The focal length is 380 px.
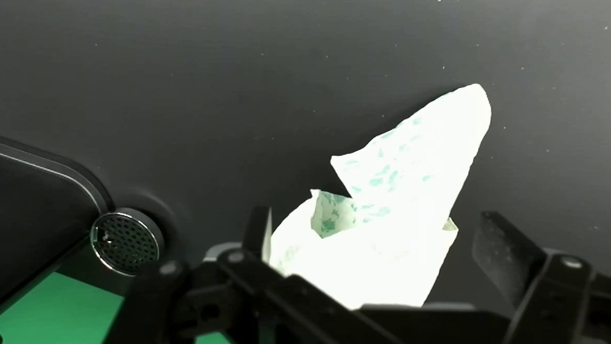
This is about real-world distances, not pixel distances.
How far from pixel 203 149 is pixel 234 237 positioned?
119mm

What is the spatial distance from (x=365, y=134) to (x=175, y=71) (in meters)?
0.21

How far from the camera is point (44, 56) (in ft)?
1.39

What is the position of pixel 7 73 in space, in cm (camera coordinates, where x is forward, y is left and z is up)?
(43.9, 34.3, 11.4)

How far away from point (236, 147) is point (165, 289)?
344 millimetres

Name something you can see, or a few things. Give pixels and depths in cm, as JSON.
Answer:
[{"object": "cloth", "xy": [399, 198], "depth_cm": 29.3}]

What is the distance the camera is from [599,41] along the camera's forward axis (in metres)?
0.34

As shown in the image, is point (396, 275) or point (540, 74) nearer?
point (396, 275)

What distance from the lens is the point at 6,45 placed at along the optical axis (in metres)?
0.43

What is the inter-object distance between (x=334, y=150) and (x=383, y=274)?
0.17 m

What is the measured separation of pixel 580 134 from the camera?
0.37 meters

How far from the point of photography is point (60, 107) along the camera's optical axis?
446 mm

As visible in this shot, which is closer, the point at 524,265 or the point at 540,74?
the point at 524,265

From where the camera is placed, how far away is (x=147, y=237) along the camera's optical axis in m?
0.46

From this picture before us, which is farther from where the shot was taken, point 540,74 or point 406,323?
point 540,74

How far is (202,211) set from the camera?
1.549 ft

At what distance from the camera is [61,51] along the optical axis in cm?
41.9

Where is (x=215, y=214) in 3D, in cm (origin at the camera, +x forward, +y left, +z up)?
(47.1, 11.2, -5.3)
